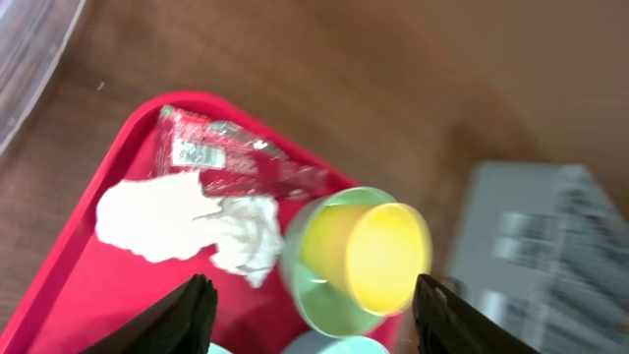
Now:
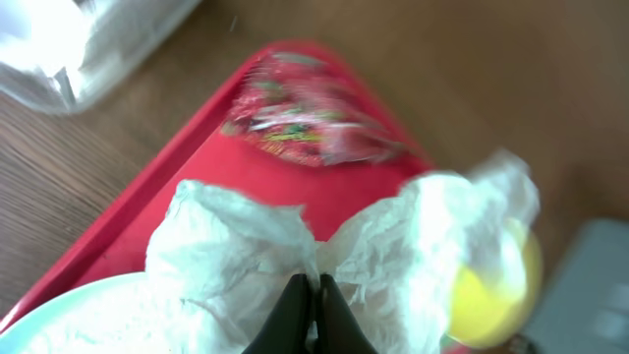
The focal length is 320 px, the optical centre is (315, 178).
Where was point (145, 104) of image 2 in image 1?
[26, 191]
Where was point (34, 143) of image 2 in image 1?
out of view
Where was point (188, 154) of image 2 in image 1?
[91, 226]
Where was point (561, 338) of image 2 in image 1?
[475, 269]
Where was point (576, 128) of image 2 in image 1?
[448, 91]
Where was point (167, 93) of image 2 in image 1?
[48, 173]
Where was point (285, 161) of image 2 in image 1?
hidden
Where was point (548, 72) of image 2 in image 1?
[414, 50]
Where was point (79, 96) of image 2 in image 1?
out of view
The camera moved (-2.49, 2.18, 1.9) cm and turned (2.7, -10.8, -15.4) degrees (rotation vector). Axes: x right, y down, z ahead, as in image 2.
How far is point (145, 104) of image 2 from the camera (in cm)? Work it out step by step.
Same point in image 1: (26, 191)
Lens distortion: small
Corrected for the turn = (26, 191) rotated by (-2.7, 10.8, 15.4) degrees = (124, 144)
Disparity in y = 144 - 104 = 40 px
Pixels from centre = 144 - 178 = -34 px
Depth = (focal length × move down - pixels from centre × move ahead) / disparity = (320 × 2.18 - (-34) × 1.9) / 40 = (697.6 - (-64.6)) / 40 = 762.2 / 40 = 19.1 cm
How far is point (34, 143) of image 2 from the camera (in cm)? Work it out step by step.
Same point in image 1: out of view, so can't triangulate
Depth ≈ 17.5 cm
